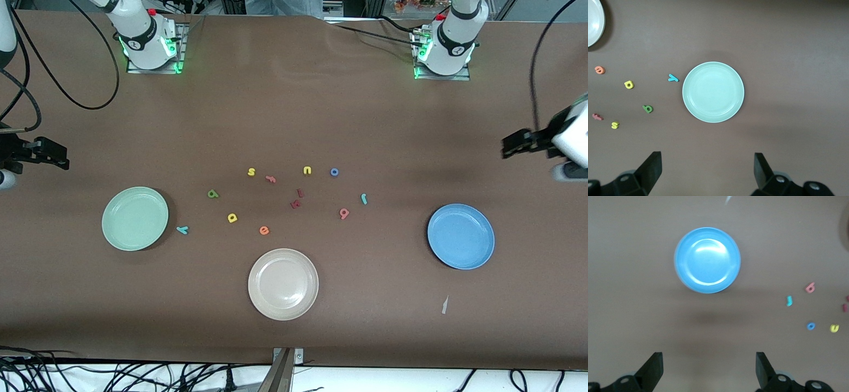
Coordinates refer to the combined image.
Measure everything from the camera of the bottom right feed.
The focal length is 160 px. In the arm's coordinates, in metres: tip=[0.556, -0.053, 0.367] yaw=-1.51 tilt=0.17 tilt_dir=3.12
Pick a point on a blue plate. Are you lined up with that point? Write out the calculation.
Blue plate: at (707, 260)
Going straight down, the gripper lands at: (718, 287)
Gap right in the image ≈ -0.031 m
Gap up in the image ≈ 0.083 m
Image right, in the arm's axes = (cos(yaw), sin(yaw)) = (cos(-1.51), sin(-1.51)) = (0.061, -0.998)
Image up, in the arm's axes = (-sin(yaw), cos(yaw)) = (0.998, 0.061)
Move = gap right × image right + gap up × image up = -0.031 × (0.061, -0.998) + 0.083 × (0.998, 0.061) = (0.081, 0.036) m
Target = tip + move = (0.556, -0.053) + (0.081, 0.036) = (0.637, -0.017) m
Distance to move = √(0.081² + 0.036²) = 0.089 m
Lined up (within 0.02 m)? 0.089 ≥ 0.02, so no
